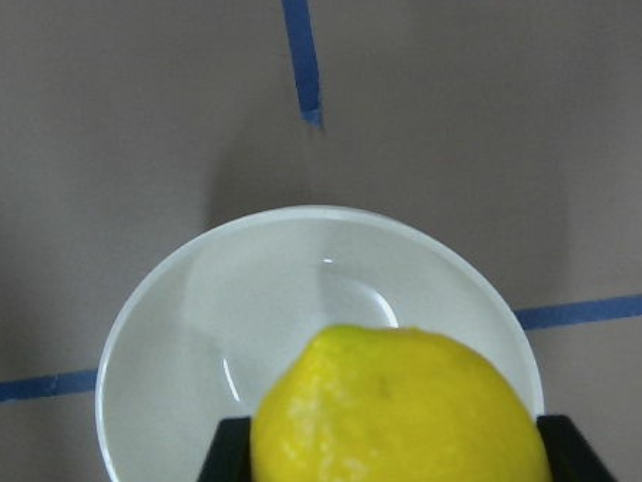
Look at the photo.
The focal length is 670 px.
Prompt: Tell me the distance from the camera to the spot at pixel [546, 182]. Report lengths in centimetres. Round it. Format: JSON
Response: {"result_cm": 27}

Prompt: Estimate, in the real 3D scene, the distance from the spot at pixel [189, 365] to the spot at pixel [546, 182]. Report lengths in centimetres. Round it. Format: JSON
Response: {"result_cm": 16}

Prompt: How far would I have to move to get from the spot at pixel [104, 84] to the spot at pixel [465, 235] in a straight line, in centimetres? Round it. Format: JSON
Response: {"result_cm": 16}

Prompt: Does the gap between the lens and the spot at pixel [126, 347] exceed 40 cm? Format: JSON
Response: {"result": false}

Prompt: Depth of the spot at pixel [313, 163] from the viewer, in centimetres? Round it. Format: JSON
Response: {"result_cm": 27}

Prompt: Estimate the camera's range to the spot at pixel [339, 175]. Report lengths in centimetres. Round it. Format: JSON
Response: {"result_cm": 27}

Prompt: What distance is the spot at pixel [189, 365] from the camera at, in centimetres? Round it. Format: JSON
Response: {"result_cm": 28}

Prompt: What is the depth value of the spot at pixel [104, 84], in centimetres? Round it. Format: JSON
Response: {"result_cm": 27}

